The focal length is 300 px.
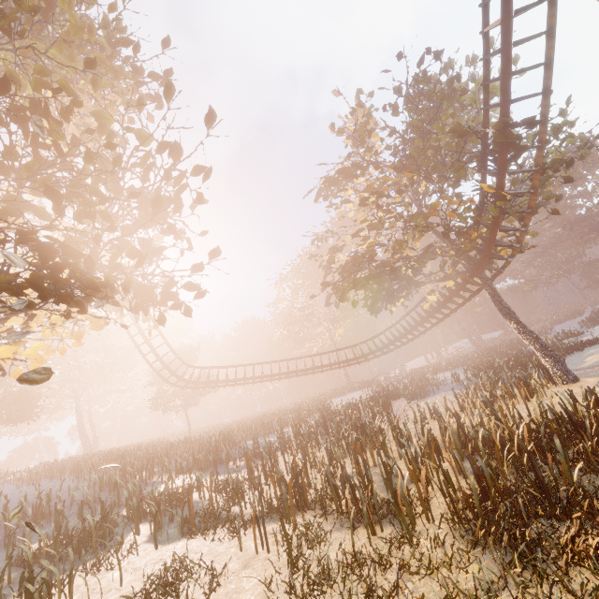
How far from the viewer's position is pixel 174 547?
23.9 feet

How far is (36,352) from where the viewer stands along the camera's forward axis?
910 centimetres

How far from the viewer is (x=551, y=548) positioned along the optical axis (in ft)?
14.0

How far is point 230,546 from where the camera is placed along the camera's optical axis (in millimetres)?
7316

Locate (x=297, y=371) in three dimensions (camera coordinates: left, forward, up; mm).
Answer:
(243, 31062, -7426)

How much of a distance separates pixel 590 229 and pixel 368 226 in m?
52.4

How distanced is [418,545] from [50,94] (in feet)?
53.1

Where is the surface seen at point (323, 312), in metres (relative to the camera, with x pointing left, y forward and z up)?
(-3.84, 48.22, -2.03)

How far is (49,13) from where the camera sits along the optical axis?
7.26 meters

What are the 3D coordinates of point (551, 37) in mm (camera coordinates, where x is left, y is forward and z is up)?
(-8830, 10484, 9157)

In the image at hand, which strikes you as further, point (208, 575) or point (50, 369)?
point (208, 575)

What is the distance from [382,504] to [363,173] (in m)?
15.7

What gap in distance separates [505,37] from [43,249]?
15.5m

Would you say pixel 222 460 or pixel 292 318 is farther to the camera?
pixel 292 318

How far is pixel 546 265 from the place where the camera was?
78000mm

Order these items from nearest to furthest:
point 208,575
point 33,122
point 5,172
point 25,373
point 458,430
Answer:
point 33,122
point 25,373
point 5,172
point 208,575
point 458,430

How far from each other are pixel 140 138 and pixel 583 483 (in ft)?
40.0

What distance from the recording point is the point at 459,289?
1878cm

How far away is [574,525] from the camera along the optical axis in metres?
4.64

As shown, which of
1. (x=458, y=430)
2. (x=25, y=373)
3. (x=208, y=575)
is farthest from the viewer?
(x=458, y=430)

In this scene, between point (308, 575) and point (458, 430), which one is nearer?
point (308, 575)

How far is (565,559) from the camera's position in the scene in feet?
13.7

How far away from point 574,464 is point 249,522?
814cm
